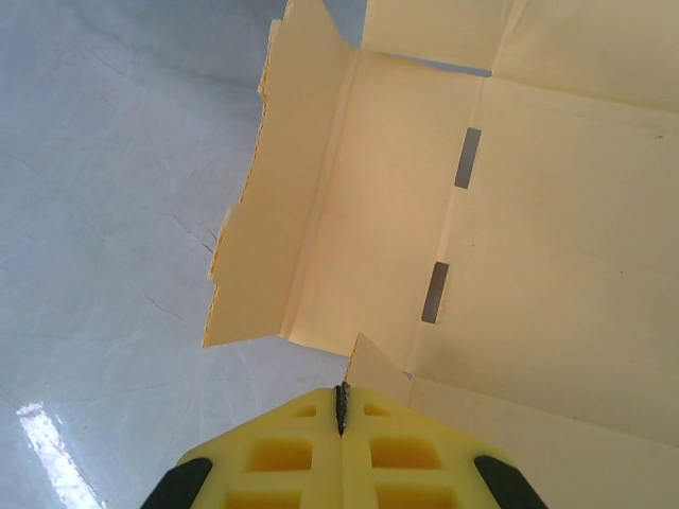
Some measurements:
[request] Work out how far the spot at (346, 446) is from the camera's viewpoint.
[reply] 0.065 m
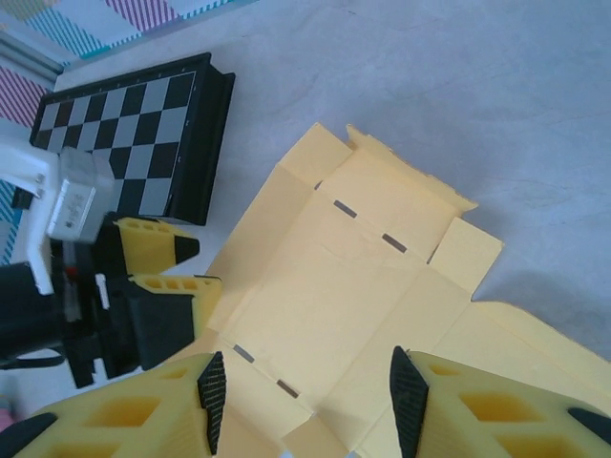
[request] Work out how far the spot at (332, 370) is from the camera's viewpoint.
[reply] 0.296 m
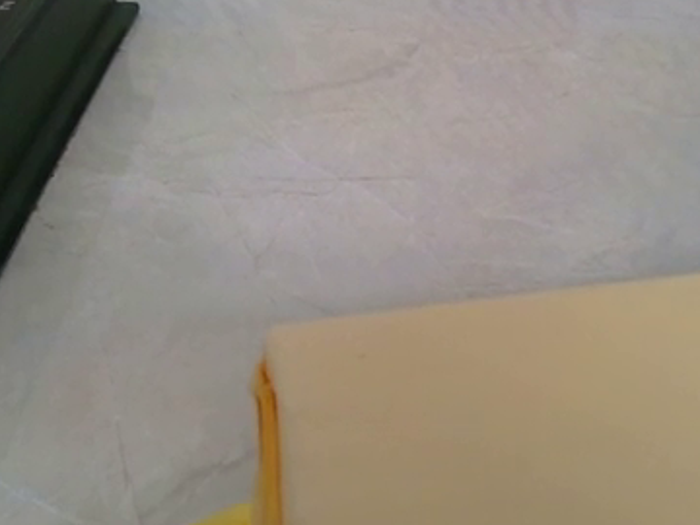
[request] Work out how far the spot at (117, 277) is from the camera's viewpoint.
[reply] 0.197 m
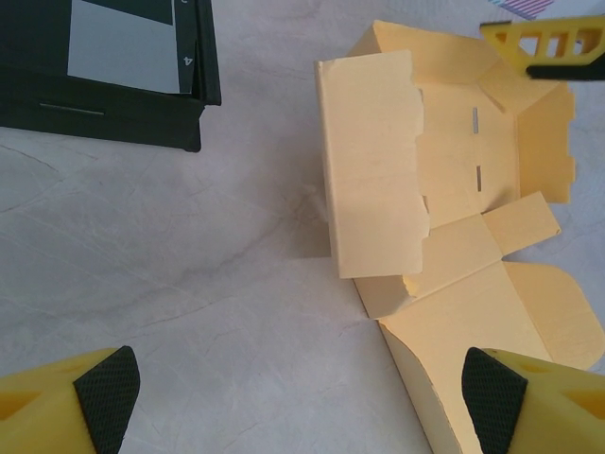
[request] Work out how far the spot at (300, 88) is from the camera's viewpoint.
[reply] 0.254 m
